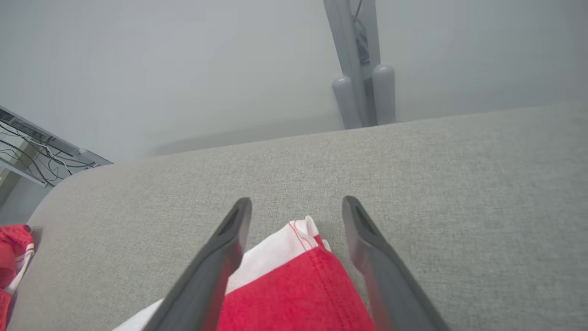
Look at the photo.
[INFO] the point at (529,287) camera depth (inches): 4.6
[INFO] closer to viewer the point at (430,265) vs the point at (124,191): point at (430,265)
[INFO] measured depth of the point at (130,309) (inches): 8.5
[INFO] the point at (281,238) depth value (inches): 7.5
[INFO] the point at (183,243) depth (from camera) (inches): 9.3
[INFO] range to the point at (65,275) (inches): 11.8
